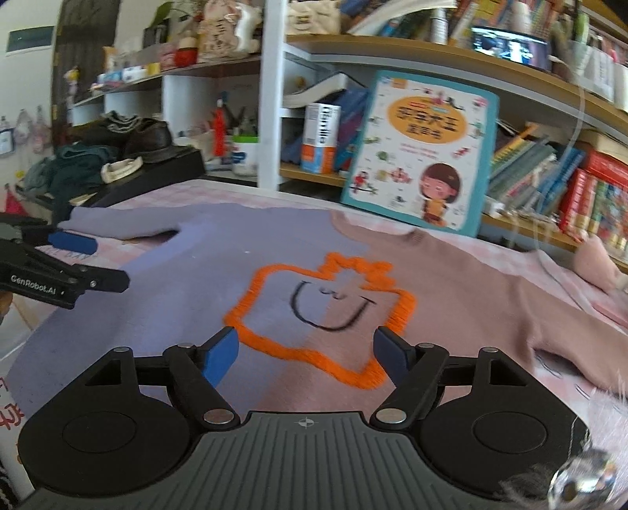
I'd like the distance from the camera to the surface at x=190, y=173.
A. 26 inches
B. 38 inches
C. 18 inches

A.

Please tell me the depth of the surface at x=390, y=446 as seen from the camera.
A. 1 inch
B. 2 inches

B.

Who's closer to the camera, the surface at x=189, y=325 or the surface at x=351, y=90?
A. the surface at x=351, y=90
B. the surface at x=189, y=325

B.

Can you tell me whether the surface at x=183, y=349 or the surface at x=411, y=234 is closer to the camera?
A. the surface at x=183, y=349
B. the surface at x=411, y=234

A.

How far from the camera would you say the surface at x=522, y=265 is?
A. 29 inches
B. 14 inches

B.

